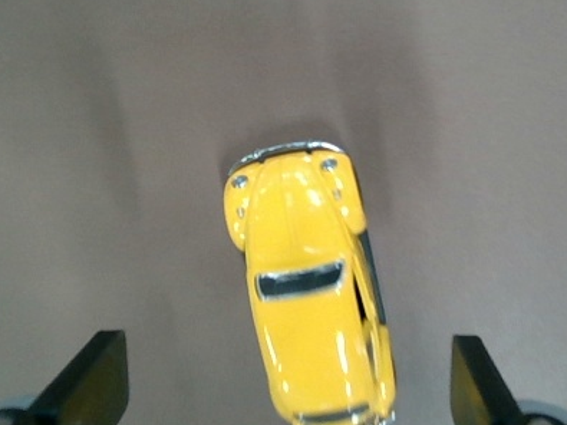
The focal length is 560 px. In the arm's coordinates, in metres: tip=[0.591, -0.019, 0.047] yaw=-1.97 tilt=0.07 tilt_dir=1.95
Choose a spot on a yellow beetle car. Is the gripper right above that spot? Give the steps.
Yellow beetle car: pixel (309, 295)
Spot straight below the gripper: (297, 328)
Error right in the image ≈ 0.004 m
Error up in the image ≈ 0.011 m
Image right, in the arm's axes = (cos(yaw), sin(yaw)) = (cos(-1.97), sin(-1.97)) = (-0.389, -0.921)
Image up, in the arm's axes = (-sin(yaw), cos(yaw)) = (0.921, -0.389)
Move = error right × image right + error up × image up = 0.004 × (-0.389, -0.921) + 0.011 × (0.921, -0.389) = (0.009, -0.008) m
Goal = tip + move = (0.591, -0.019) + (0.009, -0.008) = (0.600, -0.027) m
Length of the move = √(0.009² + (-0.008)²) = 0.012 m
Lined up (within 0.02 m)? 0.012 < 0.02, so yes
